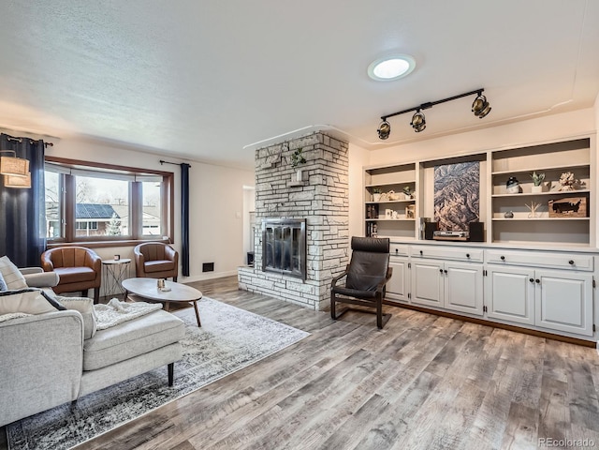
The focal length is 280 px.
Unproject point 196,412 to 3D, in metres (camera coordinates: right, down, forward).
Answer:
(-0.66, 1.19, 1.79)

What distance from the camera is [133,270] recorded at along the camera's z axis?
4.96m

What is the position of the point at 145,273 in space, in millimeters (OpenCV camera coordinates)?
(-2469, 773, 4516)

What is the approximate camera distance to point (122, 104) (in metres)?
3.05

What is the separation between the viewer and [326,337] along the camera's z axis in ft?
9.62

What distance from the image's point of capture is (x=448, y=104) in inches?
119

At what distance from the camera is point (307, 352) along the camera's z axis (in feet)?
8.54

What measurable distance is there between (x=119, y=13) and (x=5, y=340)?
1932mm

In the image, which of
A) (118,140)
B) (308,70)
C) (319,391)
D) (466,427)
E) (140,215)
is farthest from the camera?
(140,215)

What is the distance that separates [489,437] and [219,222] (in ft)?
18.2

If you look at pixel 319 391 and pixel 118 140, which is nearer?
pixel 319 391

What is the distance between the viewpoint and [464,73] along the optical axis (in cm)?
241

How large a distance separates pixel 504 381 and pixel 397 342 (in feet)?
2.96

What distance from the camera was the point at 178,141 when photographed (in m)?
4.42

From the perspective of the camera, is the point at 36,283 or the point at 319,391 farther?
the point at 36,283

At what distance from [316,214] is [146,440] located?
2.96 meters

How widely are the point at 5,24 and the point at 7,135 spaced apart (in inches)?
107

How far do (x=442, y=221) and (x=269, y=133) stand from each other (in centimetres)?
281

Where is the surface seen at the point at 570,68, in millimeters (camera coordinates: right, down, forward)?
(2244, -1290, 2332)

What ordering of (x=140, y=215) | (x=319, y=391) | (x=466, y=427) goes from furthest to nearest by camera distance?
(x=140, y=215) → (x=319, y=391) → (x=466, y=427)

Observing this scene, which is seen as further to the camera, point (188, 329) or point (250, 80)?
point (188, 329)

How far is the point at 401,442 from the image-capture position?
155 cm

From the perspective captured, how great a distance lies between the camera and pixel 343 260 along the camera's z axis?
4.36 m
